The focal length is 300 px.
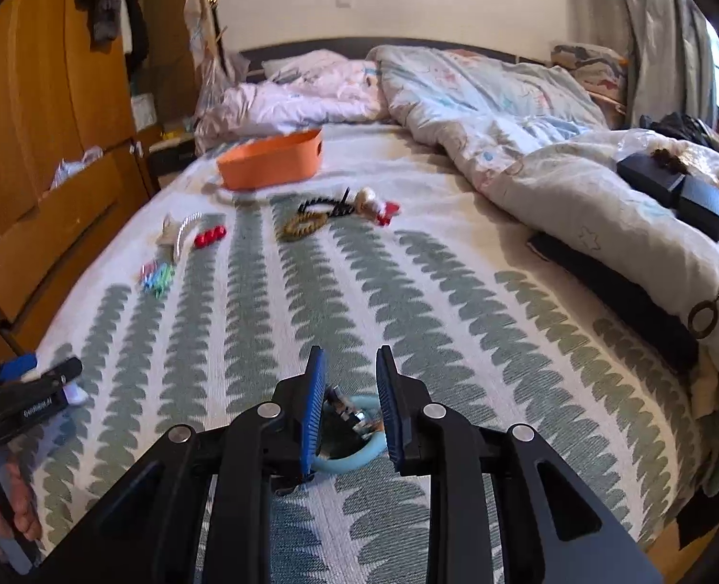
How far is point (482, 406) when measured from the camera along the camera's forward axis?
0.173 m

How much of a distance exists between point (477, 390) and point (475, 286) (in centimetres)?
10.5

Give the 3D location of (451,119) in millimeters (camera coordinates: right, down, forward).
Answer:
(192, -351, 515)

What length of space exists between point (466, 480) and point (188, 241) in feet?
1.436

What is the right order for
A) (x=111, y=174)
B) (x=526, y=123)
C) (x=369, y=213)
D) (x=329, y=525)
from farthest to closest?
(x=111, y=174) → (x=526, y=123) → (x=369, y=213) → (x=329, y=525)

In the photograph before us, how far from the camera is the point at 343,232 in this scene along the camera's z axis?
32.7 cm

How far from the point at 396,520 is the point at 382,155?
2.067 feet

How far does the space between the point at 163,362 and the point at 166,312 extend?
2.80 inches

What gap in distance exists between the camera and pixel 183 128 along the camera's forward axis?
1.364m

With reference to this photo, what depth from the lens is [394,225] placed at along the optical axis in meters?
0.342

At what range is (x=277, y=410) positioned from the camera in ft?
0.252

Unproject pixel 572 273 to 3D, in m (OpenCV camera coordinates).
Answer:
(0.256, -0.019, 0.289)

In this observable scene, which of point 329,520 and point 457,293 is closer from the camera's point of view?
point 329,520

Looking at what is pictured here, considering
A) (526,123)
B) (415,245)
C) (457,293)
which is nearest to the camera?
(457,293)

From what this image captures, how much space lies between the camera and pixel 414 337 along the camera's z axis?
0.217 m

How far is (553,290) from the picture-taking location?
0.857ft

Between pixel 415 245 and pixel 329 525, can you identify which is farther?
pixel 415 245

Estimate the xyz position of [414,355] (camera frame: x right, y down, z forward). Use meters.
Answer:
(0.039, 0.045, 0.206)

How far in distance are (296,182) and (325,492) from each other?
1.572 ft

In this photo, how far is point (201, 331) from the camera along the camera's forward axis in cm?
24.5

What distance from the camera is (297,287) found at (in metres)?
0.266

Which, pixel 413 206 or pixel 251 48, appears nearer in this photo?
pixel 413 206

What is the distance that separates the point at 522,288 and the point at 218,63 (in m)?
1.570
